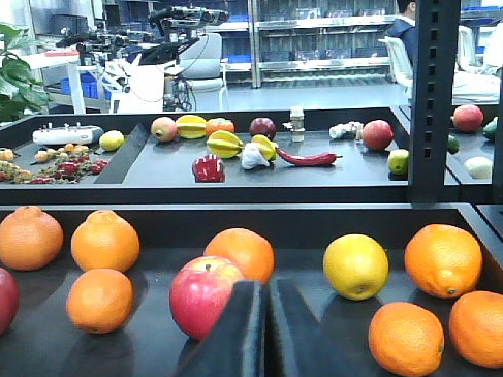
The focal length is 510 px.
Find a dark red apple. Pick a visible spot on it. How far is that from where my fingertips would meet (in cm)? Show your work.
Where the fingertips would meet: at (260, 318), depth ~ 12.0 cm
Dark red apple: at (378, 132), depth ~ 128.8 cm
Forward = object depth - fingertip depth = 128.8 - 12.0 = 116.8 cm
Right of the fingertips ~ 29.9 cm
Down from the fingertips ~ -17.7 cm
Distance = sqrt(forward**2 + right**2 + down**2) = sqrt(116.8**2 + 29.9**2 + (-17.7)**2) = 121.9 cm
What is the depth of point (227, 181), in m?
1.158
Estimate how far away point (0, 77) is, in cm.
229.5
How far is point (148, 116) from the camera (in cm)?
158.9
